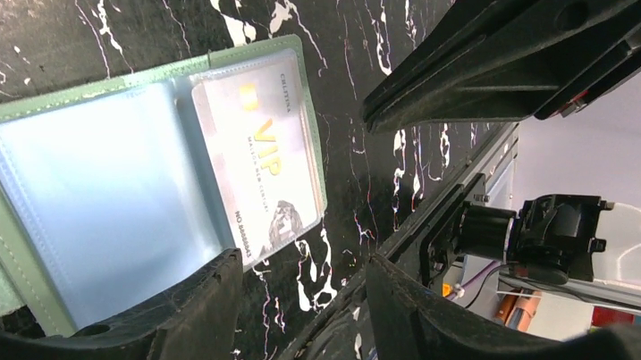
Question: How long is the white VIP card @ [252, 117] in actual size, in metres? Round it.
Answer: About 0.09 m.

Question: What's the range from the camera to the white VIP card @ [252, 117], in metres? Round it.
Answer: 0.17 m.

